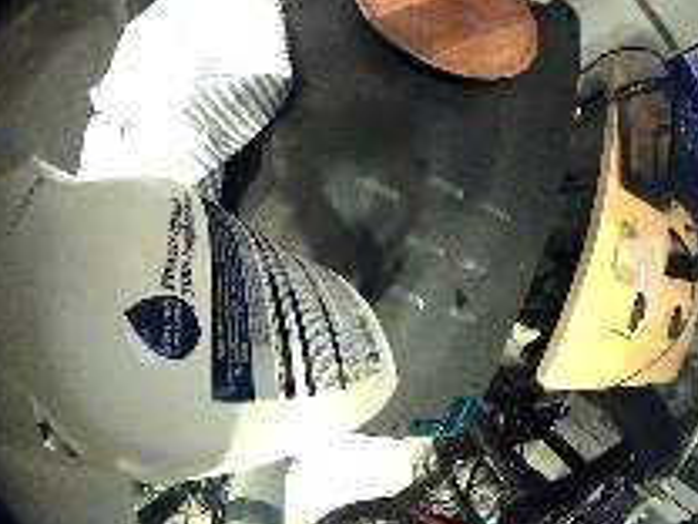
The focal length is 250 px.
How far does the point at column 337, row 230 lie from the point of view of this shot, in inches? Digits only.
10.9

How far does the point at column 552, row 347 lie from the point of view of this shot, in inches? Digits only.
13.9

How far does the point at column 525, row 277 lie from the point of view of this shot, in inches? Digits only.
11.8

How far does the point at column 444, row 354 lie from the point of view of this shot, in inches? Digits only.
12.1

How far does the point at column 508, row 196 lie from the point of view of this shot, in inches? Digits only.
11.0

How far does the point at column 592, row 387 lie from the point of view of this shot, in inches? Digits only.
14.6

